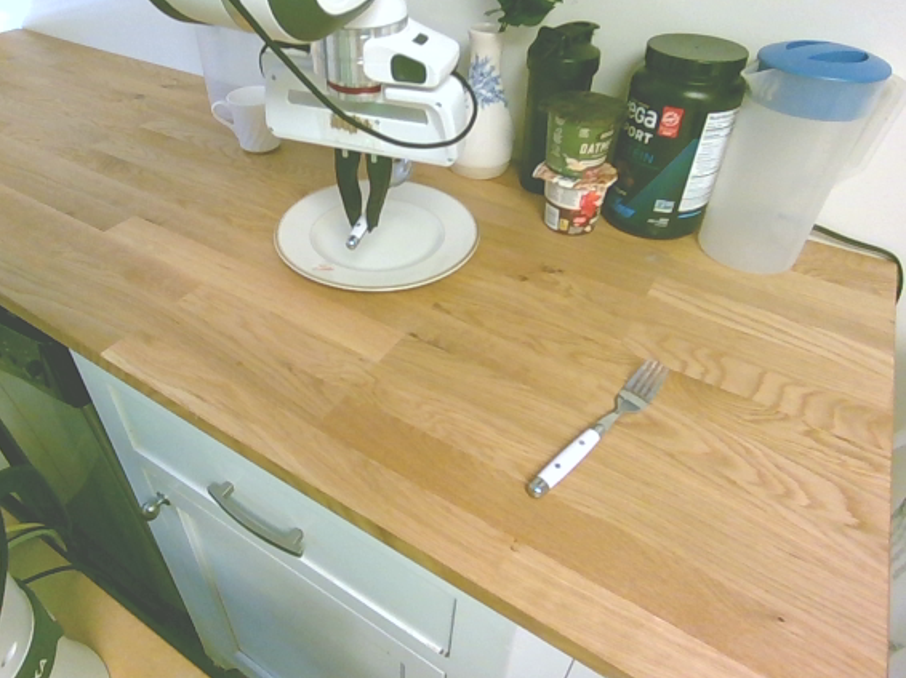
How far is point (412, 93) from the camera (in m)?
0.538
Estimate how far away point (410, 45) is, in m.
0.532
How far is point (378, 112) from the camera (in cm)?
57.5
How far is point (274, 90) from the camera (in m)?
0.599
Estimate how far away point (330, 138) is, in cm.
60.8
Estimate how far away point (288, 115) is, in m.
0.611
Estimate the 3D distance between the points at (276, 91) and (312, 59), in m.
0.068
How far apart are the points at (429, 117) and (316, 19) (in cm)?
15.3
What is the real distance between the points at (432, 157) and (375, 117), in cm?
6.4
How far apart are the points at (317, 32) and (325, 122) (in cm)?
15.7
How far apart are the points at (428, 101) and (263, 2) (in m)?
0.169
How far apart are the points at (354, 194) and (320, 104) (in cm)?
9.8
